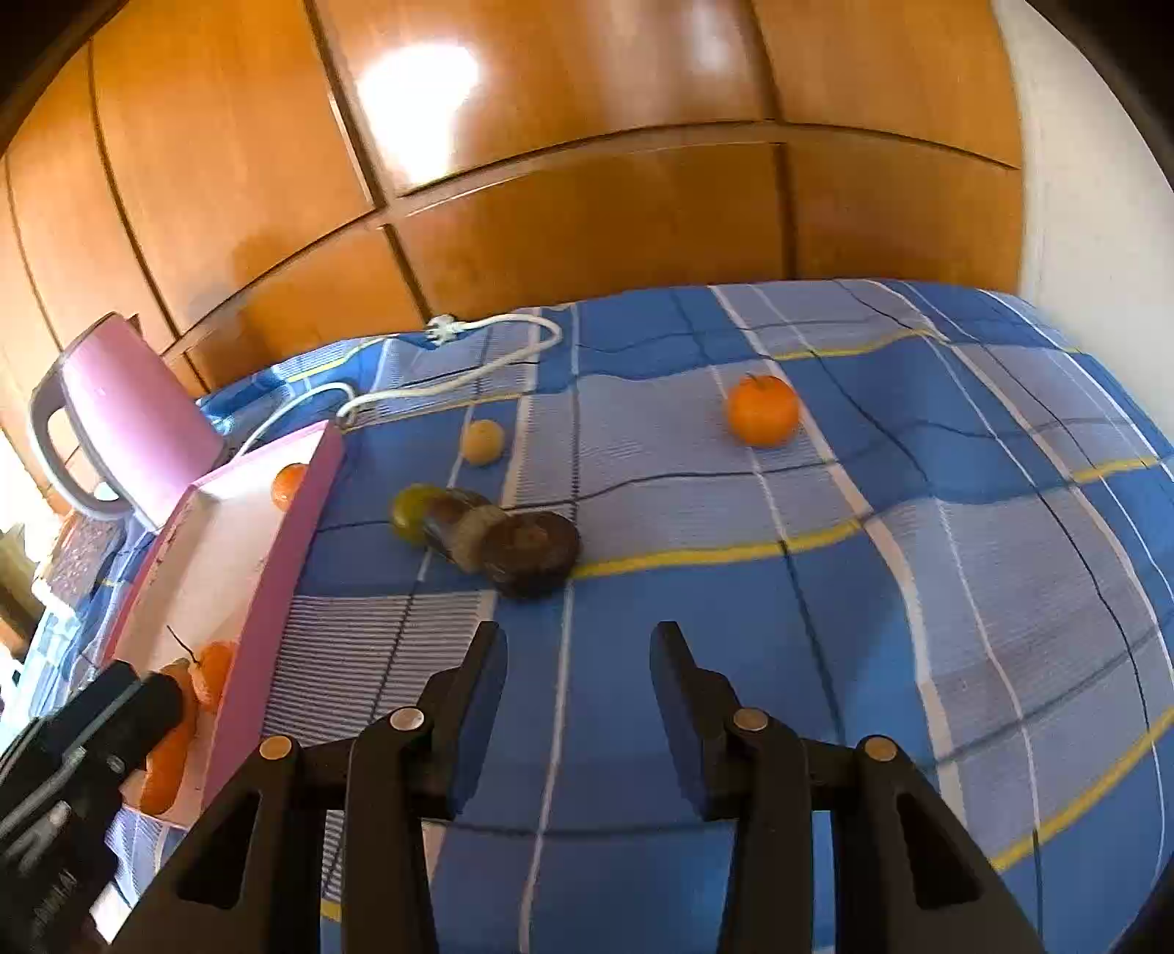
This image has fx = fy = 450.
- How wide does the yellow fruit at 481,442 measure, in cm?
= 2.8
- is there a green fruit here
Answer yes or no.
= Yes
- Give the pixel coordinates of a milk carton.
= No milk carton in this image
